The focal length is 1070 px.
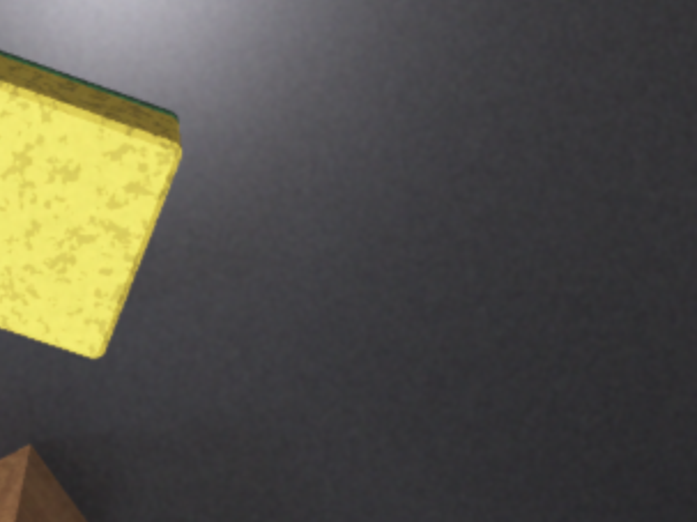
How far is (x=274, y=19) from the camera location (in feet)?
1.024

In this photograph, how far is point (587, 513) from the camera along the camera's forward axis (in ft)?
1.297

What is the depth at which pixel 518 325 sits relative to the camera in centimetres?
36.3

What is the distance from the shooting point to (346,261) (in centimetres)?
34.5

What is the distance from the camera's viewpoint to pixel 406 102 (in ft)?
1.078

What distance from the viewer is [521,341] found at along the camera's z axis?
36.6cm

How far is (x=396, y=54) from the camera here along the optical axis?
0.322m

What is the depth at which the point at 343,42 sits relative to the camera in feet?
1.044

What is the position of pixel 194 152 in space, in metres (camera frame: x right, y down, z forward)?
(-0.047, -0.033, 0.323)

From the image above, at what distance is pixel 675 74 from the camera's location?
340mm
